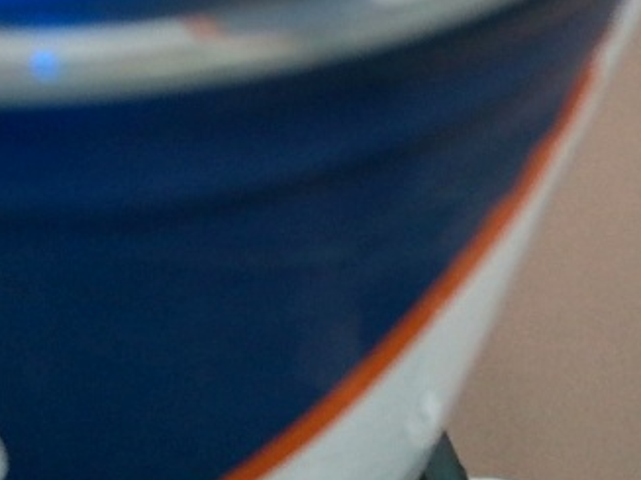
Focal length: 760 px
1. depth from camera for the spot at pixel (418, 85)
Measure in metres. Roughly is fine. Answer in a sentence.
It's 0.09 m away.
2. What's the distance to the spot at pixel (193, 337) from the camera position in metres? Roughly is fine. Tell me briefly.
Somewhere near 0.09 m.
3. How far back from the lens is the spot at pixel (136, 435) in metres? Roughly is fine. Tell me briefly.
About 0.09 m from the camera.
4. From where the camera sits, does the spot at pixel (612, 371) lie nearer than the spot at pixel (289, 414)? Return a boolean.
false
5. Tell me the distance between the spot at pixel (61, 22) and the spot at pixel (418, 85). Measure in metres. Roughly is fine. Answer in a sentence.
It's about 0.04 m.
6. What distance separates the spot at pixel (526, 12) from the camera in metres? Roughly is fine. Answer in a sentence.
It's roughly 0.10 m from the lens.
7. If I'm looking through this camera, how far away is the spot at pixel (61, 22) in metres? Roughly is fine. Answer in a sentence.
Its depth is about 0.08 m.
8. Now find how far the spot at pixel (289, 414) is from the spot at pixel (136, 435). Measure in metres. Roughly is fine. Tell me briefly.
Straight line: 0.02 m.
